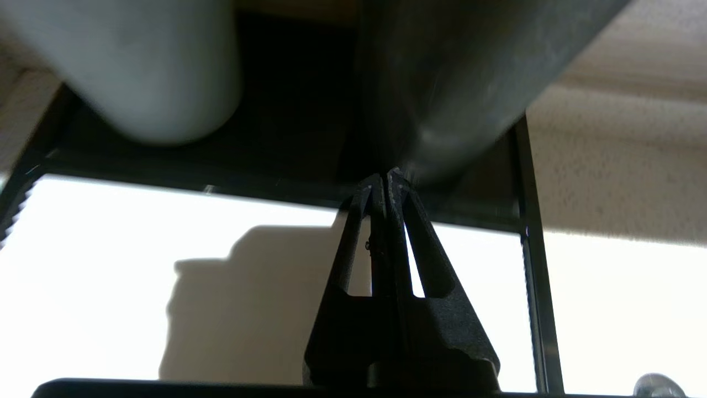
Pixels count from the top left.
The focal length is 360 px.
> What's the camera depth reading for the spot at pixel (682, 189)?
250 mm
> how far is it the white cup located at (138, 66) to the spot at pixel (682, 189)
333 mm
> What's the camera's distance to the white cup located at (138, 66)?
120 mm
